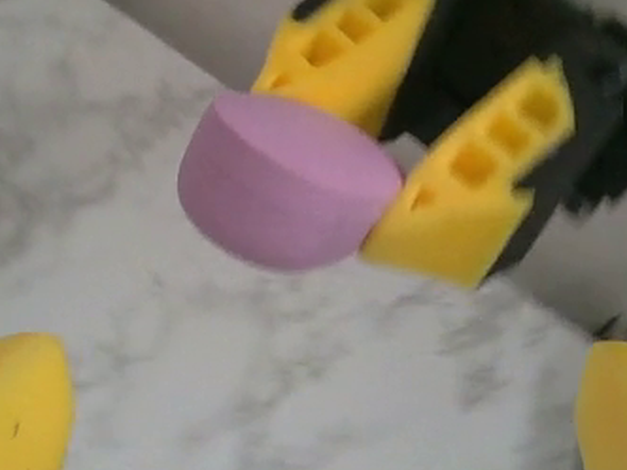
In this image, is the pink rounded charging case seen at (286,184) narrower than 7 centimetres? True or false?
True.
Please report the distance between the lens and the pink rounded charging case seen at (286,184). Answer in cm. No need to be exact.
14 centimetres, roughly.
